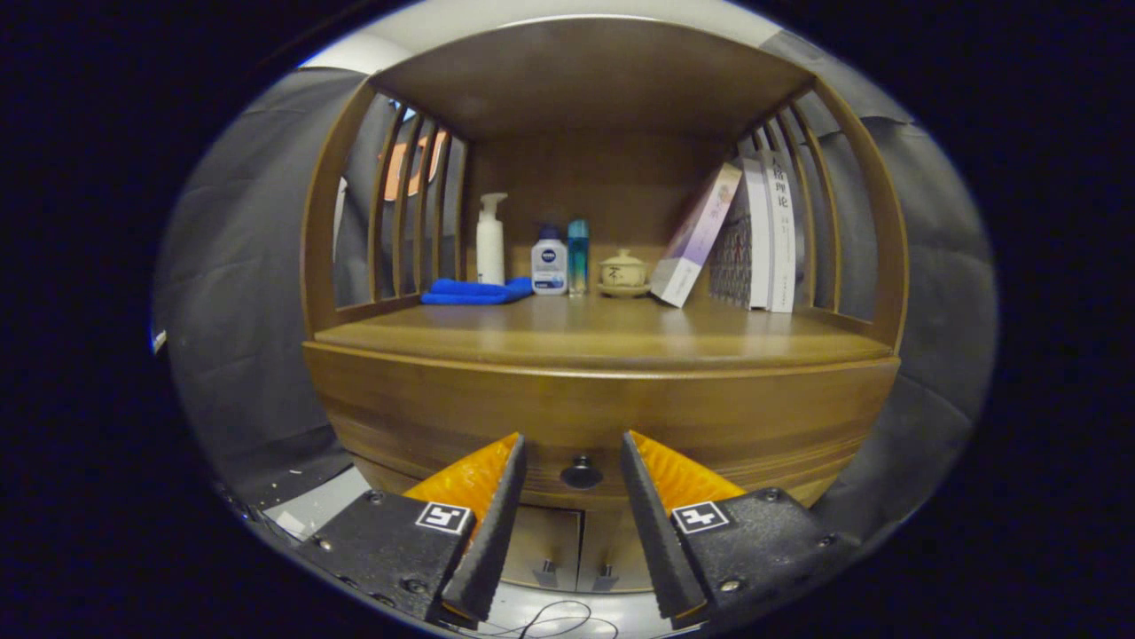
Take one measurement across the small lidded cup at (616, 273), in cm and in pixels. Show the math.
Actual span ≈ 7.3 cm
Edge pixels: (599, 273), (647, 273)
Span in pixels = 647 - 599 = 48 px
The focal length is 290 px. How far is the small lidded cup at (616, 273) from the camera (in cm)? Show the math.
Depth = focal length * actual span / span in pixels = 290 * 7.3 / 48 = 44.1 cm
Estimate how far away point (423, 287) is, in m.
0.391
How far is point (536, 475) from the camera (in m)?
0.169
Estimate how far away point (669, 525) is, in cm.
6.1
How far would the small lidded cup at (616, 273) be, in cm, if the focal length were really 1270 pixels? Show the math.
Depth = focal length * actual span / span in pixels = 1270 * 7.3 / 48 = 193.1 cm
